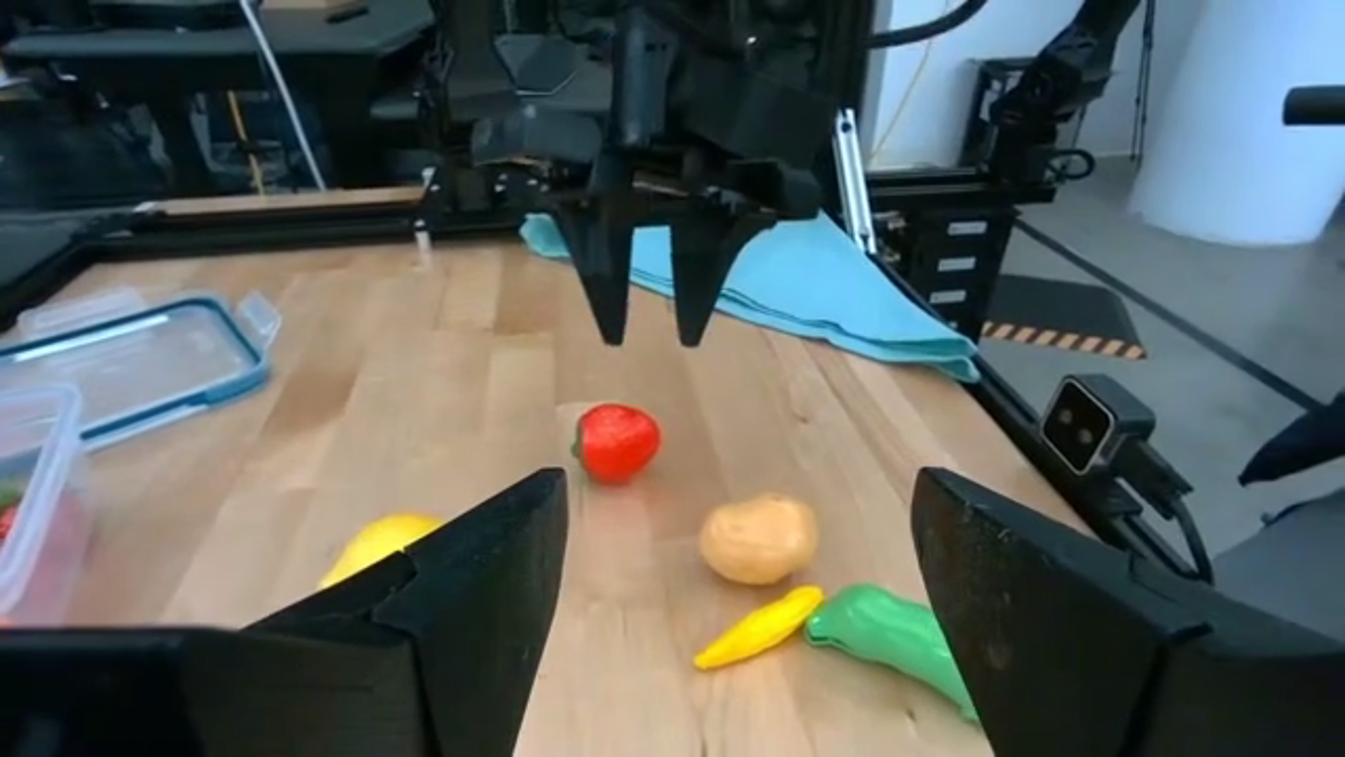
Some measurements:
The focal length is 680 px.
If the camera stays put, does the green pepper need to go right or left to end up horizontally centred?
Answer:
Left.
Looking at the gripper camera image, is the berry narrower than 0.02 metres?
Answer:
No.
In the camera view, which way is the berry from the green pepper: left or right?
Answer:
Left.
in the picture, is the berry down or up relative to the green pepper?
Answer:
Up.
